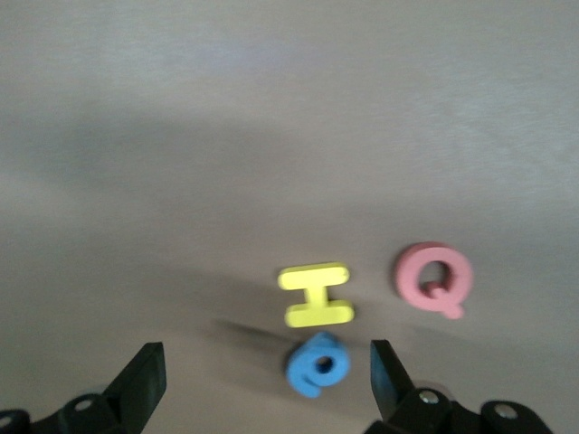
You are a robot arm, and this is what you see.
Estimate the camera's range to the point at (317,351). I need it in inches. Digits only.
6.8
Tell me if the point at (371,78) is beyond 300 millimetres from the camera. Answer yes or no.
No
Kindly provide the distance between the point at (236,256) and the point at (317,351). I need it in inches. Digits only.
2.4
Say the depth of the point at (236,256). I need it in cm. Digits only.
17.5
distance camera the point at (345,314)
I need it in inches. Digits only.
6.6
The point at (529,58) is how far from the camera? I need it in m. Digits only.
0.143
